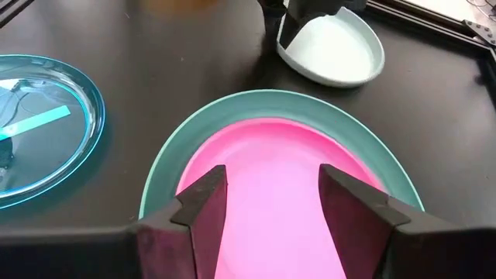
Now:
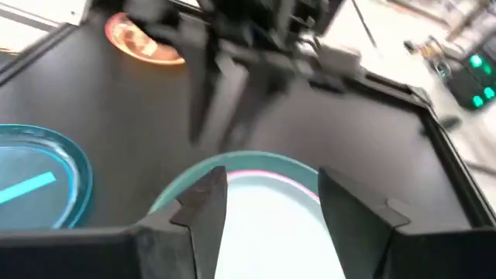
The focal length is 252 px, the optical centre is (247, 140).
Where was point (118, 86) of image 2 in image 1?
[132, 18]
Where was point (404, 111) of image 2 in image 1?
[458, 55]
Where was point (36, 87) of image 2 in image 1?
[45, 17]
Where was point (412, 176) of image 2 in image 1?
[461, 128]
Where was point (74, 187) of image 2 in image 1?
[87, 121]
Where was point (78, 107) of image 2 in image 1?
[90, 39]
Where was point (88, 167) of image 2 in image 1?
[101, 101]
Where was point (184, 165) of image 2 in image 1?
[202, 104]
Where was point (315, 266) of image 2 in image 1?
hidden
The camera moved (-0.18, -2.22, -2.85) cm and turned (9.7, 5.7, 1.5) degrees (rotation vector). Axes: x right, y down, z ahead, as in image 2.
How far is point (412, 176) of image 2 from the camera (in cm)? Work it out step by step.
In image 1: (461, 128)
Lens distortion: small
Corrected for the turn = (461, 128) rotated by (-9.7, -5.7, -1.5) degrees = (422, 165)
Parallax in y = 165 - 176 = -11 px
Pixels from centre = 165 - 140 = 25 px
Depth = (focal length · move down - pixels from centre · move ahead) / parallax = (252 · (-2.22) - 25 · (-2.85)) / (-11) = (-559.44 - (-71.25)) / (-11) = -488.19 / (-11) = 44.4 cm
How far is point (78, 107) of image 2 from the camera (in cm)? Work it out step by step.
In image 1: (90, 39)
Lens distortion: small
Corrected for the turn = (90, 39) rotated by (-9.7, -5.7, -1.5) degrees = (60, 85)
Parallax in y = 85 - 107 = -22 px
Pixels from centre = 85 - 140 = -55 px
Depth = (focal length · move down - pixels from centre · move ahead) / parallax = (252 · (-2.22) - (-55) · (-2.85)) / (-22) = (-559.44 - 156.75) / (-22) = -716.19 / (-22) = 32.6 cm
